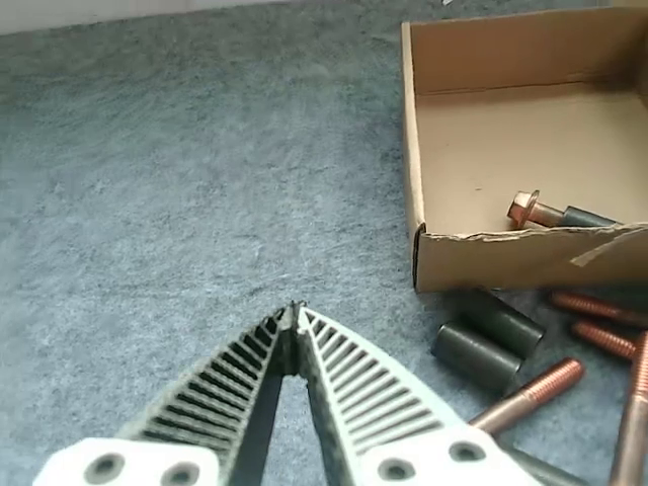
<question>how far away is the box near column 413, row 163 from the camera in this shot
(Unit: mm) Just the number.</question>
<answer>200</answer>
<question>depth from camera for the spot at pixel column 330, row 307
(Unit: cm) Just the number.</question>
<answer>22.6</answer>
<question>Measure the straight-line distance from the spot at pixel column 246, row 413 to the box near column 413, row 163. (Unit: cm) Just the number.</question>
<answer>14.1</answer>
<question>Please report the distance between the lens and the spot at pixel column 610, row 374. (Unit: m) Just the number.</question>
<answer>0.189</answer>
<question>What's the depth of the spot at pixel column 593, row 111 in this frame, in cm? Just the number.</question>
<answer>27.1</answer>
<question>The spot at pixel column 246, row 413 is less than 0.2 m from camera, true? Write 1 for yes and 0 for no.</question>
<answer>1</answer>
